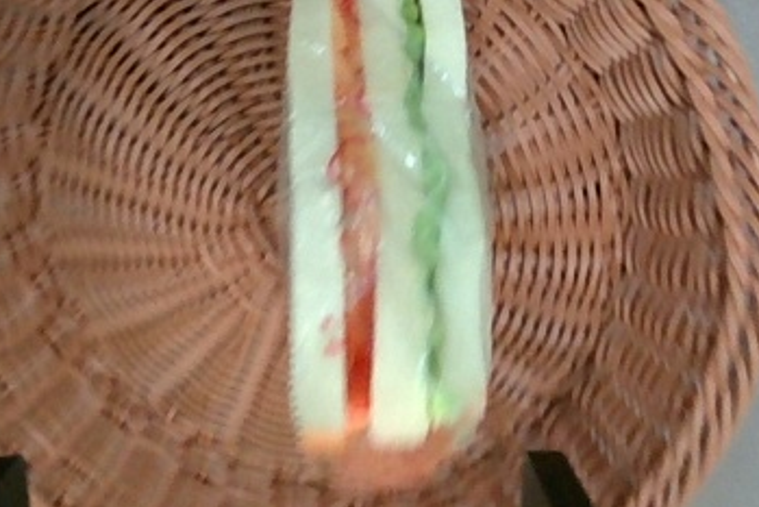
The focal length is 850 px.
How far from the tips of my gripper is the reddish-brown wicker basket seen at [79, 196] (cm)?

About 18.5 centimeters.

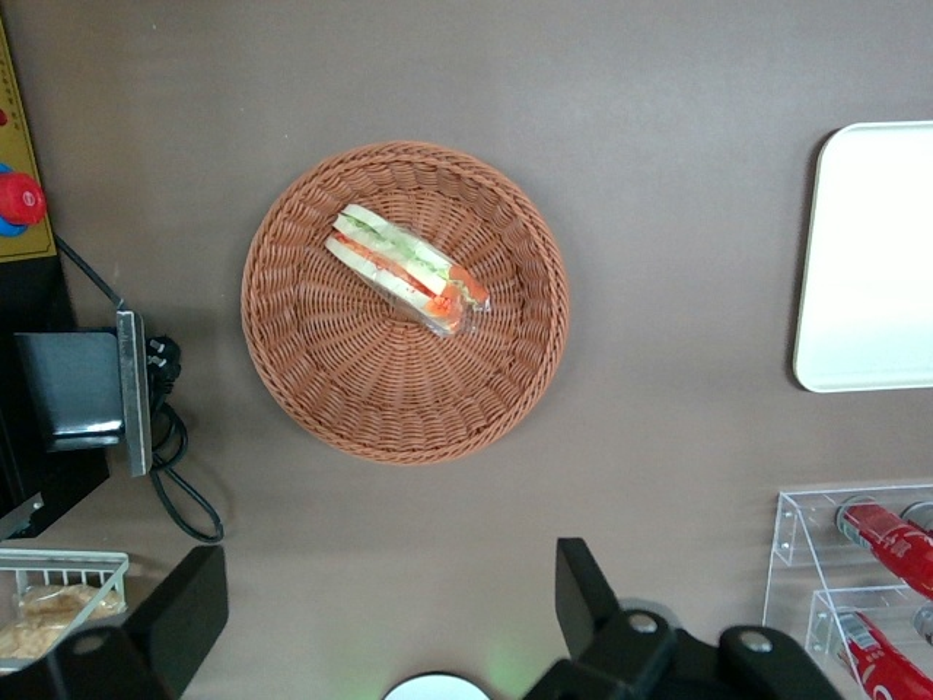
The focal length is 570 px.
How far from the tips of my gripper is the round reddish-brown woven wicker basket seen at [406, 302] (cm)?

About 31.1 centimeters.

